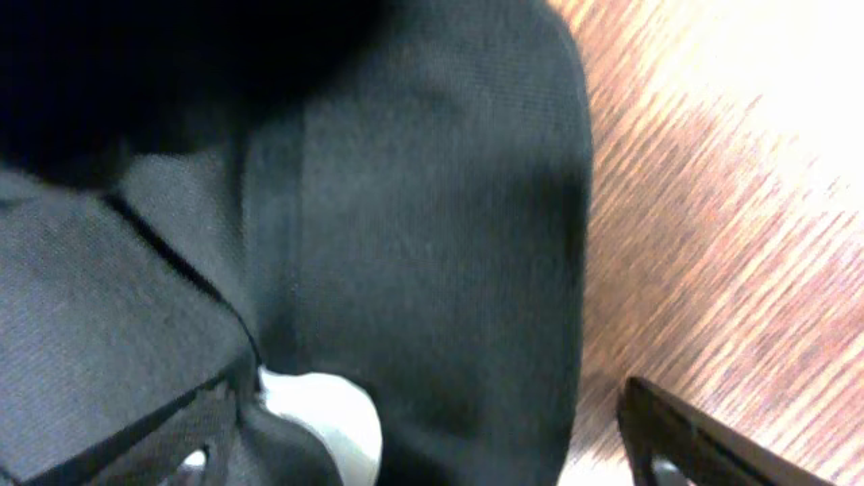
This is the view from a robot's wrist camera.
Based on the wrist camera, what up or down move of the end effector aligns it with the black garment at pixel 402,169? In cm, please. Answer in a sentence. Answer: On the wrist cam picture, the black garment at pixel 402,169 is away from where the fingers aim, vertically, by 4.4 cm up.
At what distance from the camera does the black garment at pixel 402,169 appear? In cm, please. Answer in a sentence. Answer: From the lens, the black garment at pixel 402,169 is about 9.8 cm away.
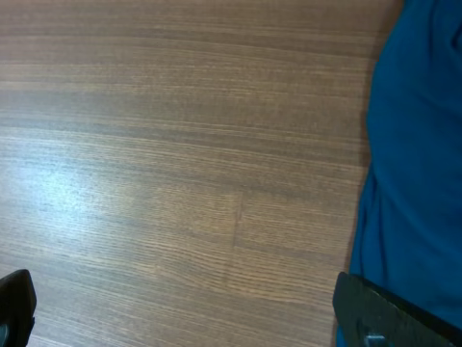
At what distance from the camera does the blue cloth at pixel 428,249 appear? In cm, please. Answer in a sentence. Answer: From the lens, the blue cloth at pixel 428,249 is about 25.9 cm away.
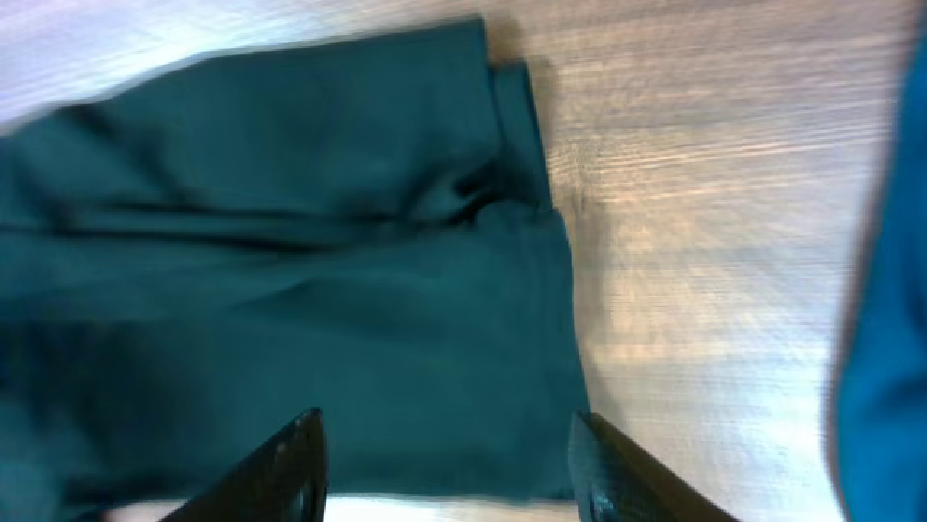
At what distance from the camera does the dark green corduroy garment at pixel 284,247 appear? In cm, please. Answer in a sentence. Answer: From the lens, the dark green corduroy garment at pixel 284,247 is about 24.5 cm away.
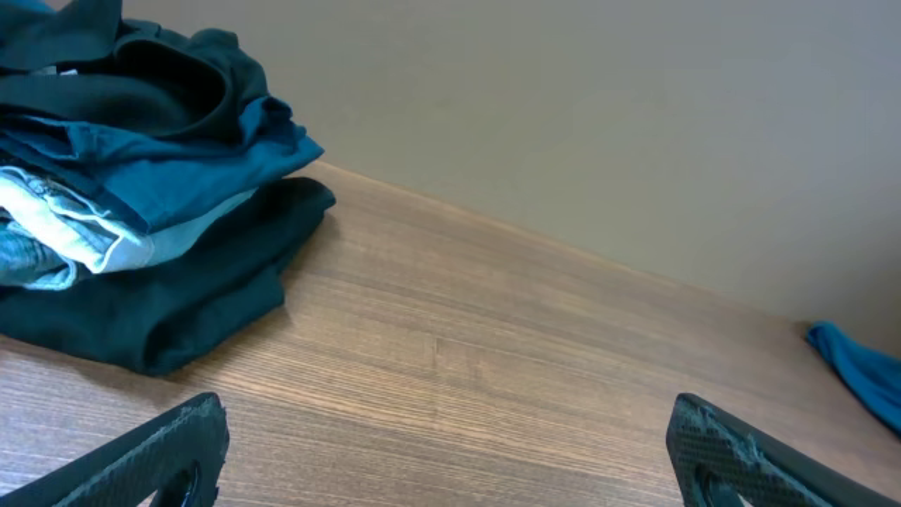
At what distance from the camera does the black garment at pixel 142,318 appear? In cm, please. Answer in a sentence. Answer: From the lens, the black garment at pixel 142,318 is about 24.3 cm away.
